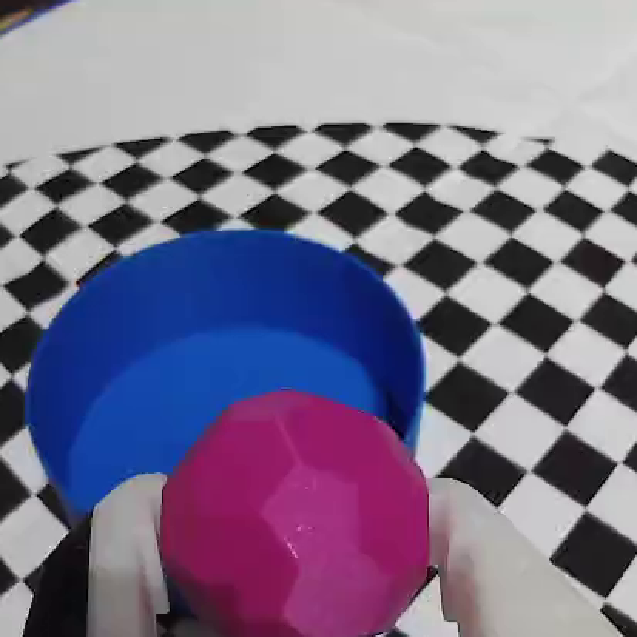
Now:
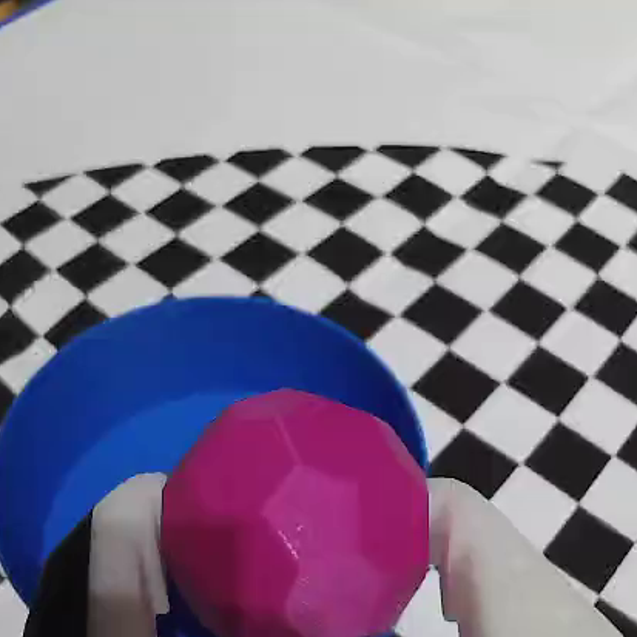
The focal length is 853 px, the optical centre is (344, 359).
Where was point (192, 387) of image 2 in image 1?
[212, 323]
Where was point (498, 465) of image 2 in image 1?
[492, 392]
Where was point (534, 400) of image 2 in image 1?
[524, 338]
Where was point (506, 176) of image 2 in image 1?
[500, 150]
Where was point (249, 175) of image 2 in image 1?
[265, 147]
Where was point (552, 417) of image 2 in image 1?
[541, 352]
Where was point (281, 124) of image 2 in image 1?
[294, 104]
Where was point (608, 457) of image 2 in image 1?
[593, 389]
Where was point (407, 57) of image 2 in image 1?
[411, 48]
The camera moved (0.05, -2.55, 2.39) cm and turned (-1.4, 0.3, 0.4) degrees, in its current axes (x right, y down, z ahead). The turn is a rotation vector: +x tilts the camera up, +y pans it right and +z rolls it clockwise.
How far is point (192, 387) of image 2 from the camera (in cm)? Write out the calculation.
Same point in image 1: (212, 323)
Lens distortion: small
With the camera's turn undone = (212, 323) rotated by (1.4, -0.3, -0.4) degrees = (207, 303)
Shift in y = 303 − 387 = -84 px
Pixels from centre = 303 − 359 = -56 px
Depth = (focal length × move down − pixels from centre × move ahead) ÷ shift = (853 × (-2.55) − (-56) × 2.39) ÷ (-84) = (-2175.15 − (-133.84)) ÷ (-84) = -2041.31 ÷ (-84) = 24.3 cm
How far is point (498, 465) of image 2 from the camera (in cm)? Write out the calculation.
Same point in image 1: (492, 392)
Lens distortion: small
With the camera's turn undone = (492, 392) rotated by (1.4, -0.3, -0.4) degrees = (487, 370)
Shift in y = 370 − 465 = -95 px
Pixels from centre = 370 − 359 = 11 px
Depth = (focal length × move down − pixels from centre × move ahead) ÷ shift = (853 × (-2.55) − 11 × 2.39) ÷ (-95) = (-2175.15 − 26.29) ÷ (-95) = -2201.44 ÷ (-95) = 23.2 cm
